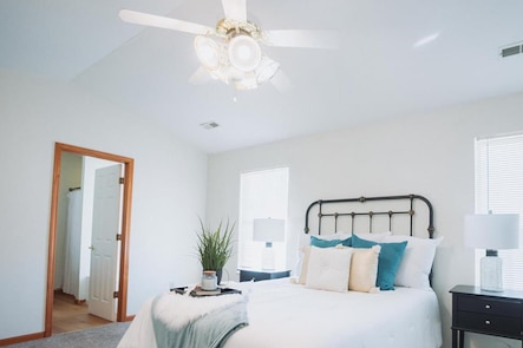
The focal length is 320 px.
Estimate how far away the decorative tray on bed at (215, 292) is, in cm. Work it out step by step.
Edges: (189, 291), (241, 291)
Real span ≈ 36.9 cm
Apparent span = 241 - 189 = 52 px
Depth = focal length * real span / apparent span = 320 * 36.9 / 52 = 227.1 cm
